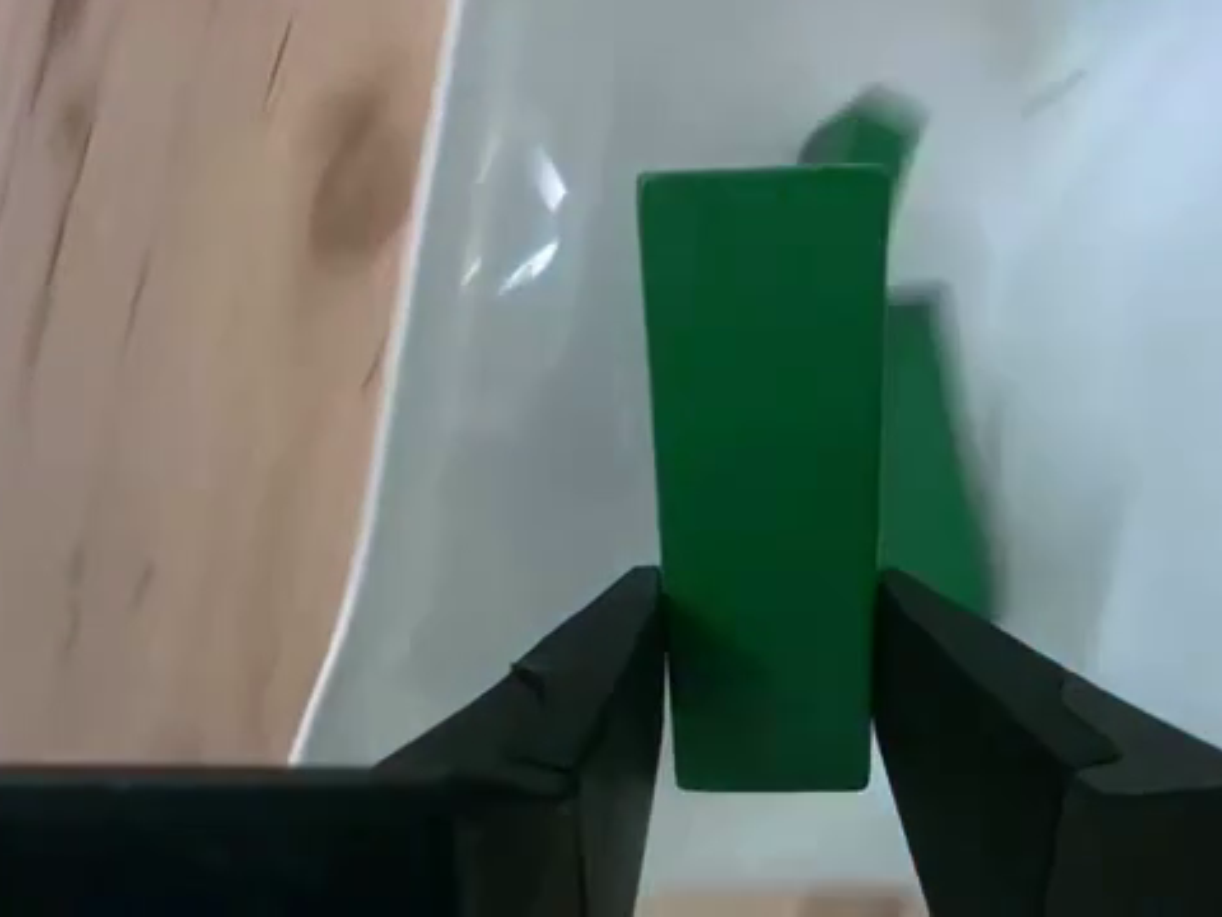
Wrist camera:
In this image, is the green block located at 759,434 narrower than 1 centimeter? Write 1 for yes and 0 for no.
0
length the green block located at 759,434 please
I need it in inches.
2.8
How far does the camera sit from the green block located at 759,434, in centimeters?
8.8
